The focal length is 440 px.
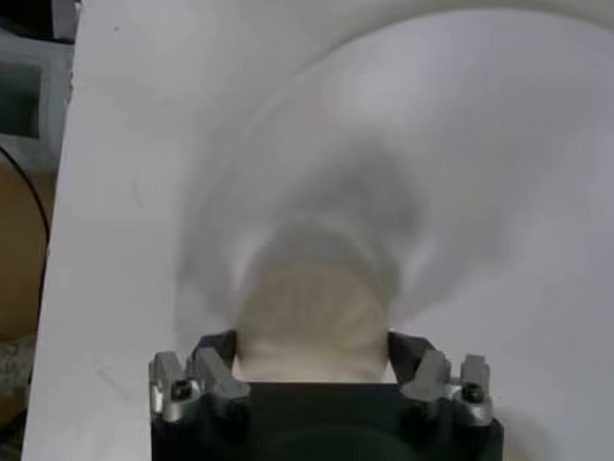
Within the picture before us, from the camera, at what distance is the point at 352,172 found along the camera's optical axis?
23.2cm

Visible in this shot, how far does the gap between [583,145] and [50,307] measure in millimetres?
305

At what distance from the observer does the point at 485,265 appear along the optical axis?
0.790 ft

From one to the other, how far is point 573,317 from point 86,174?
0.281 m

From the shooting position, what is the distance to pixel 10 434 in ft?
2.201

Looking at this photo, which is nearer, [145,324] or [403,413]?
[403,413]

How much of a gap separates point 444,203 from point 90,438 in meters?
0.242

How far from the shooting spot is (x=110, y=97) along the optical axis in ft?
0.804

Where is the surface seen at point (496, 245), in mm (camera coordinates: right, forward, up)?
(102, 240, -8)

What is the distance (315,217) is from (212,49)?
0.110 metres

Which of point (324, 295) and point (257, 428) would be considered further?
point (324, 295)

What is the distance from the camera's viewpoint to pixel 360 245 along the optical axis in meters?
0.238

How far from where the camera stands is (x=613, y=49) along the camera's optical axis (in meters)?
0.213

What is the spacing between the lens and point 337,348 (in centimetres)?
23.0

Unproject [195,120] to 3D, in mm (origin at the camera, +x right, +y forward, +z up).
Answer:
(-63, 245, 62)

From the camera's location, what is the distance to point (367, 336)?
23.3 cm

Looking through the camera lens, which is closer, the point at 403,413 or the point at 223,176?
the point at 403,413
